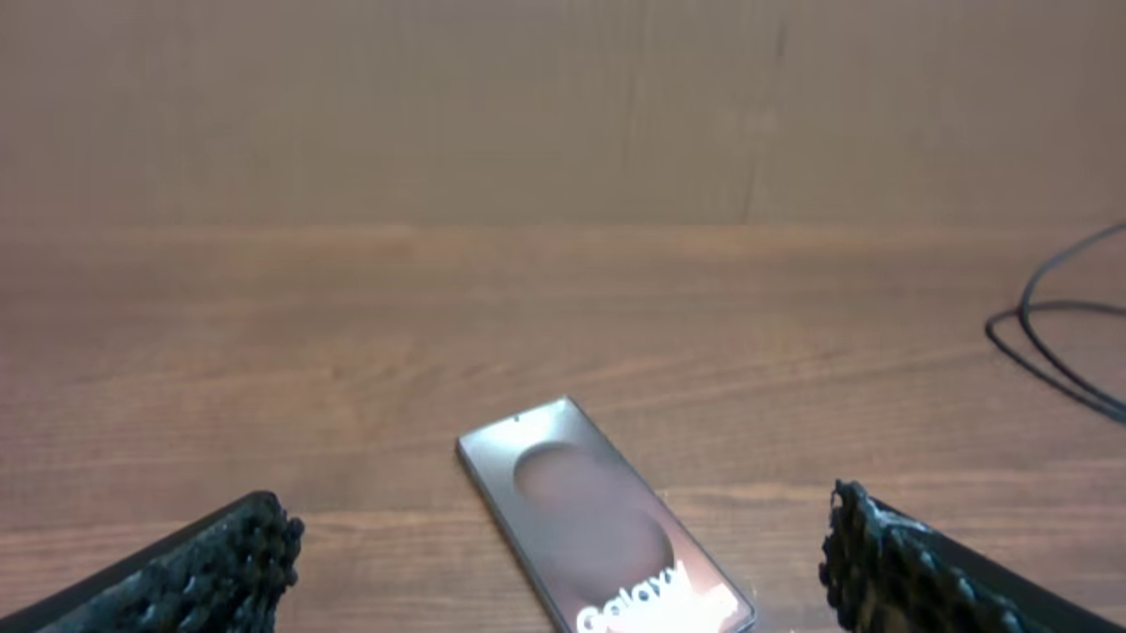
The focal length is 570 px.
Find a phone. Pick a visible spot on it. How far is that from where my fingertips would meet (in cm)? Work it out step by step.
Where the fingertips would meet: pixel (558, 520), depth ~ 9.5 cm
Phone: pixel (627, 579), depth ~ 26.0 cm
Ahead = object depth - fingertip depth = 26.0 - 9.5 = 16.5 cm
Right of the fingertips ~ 3.0 cm
Down from the fingertips ~ 8.6 cm
Total distance = sqrt(ahead**2 + right**2 + down**2) = sqrt(16.5**2 + 3.0**2 + 8.6**2) = 18.8 cm
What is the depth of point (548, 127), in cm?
57.5
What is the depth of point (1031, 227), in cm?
67.7
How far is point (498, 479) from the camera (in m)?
0.305
